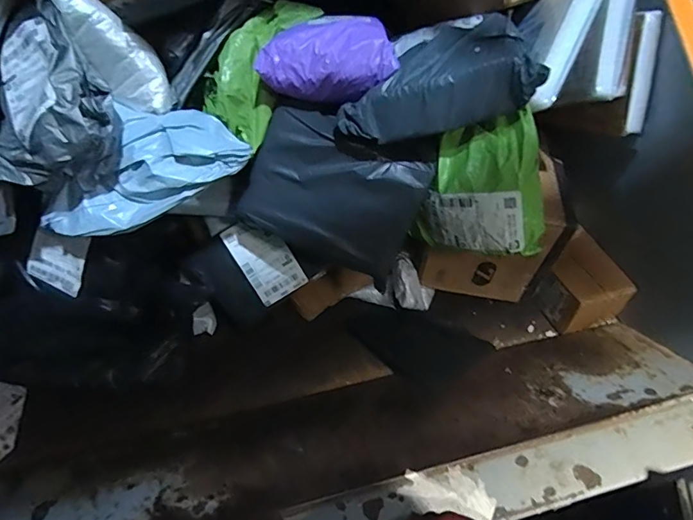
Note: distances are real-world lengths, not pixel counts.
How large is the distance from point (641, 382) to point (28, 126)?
76.7cm

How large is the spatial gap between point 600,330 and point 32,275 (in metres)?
0.836

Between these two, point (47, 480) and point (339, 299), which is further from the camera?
point (339, 299)

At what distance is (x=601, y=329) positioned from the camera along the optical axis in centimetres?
71.9

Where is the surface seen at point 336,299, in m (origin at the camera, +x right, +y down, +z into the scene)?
(-0.016, 0.065, 0.749)

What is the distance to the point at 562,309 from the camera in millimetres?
709

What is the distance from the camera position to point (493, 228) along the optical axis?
518mm

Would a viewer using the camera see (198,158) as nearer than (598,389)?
Yes

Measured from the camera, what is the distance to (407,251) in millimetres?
764

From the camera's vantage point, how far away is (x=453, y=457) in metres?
0.522

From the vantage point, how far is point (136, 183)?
510 mm

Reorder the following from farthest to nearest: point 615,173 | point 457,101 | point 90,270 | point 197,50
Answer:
point 615,173, point 90,270, point 197,50, point 457,101

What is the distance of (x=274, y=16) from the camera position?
1.762ft

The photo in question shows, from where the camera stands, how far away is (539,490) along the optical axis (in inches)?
19.54

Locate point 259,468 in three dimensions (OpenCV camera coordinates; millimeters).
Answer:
(-101, 244, 531)

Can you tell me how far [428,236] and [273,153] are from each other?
22.4 cm

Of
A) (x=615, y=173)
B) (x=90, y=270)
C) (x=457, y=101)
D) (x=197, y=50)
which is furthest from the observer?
(x=615, y=173)

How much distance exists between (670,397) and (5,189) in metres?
0.843

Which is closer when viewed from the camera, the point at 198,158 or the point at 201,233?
the point at 198,158

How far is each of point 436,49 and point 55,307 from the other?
58.1 centimetres

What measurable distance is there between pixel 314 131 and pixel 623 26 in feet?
1.229

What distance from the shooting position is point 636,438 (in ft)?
1.745

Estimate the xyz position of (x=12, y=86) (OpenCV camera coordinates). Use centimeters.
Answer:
(-34.2, -17.8, 46.6)
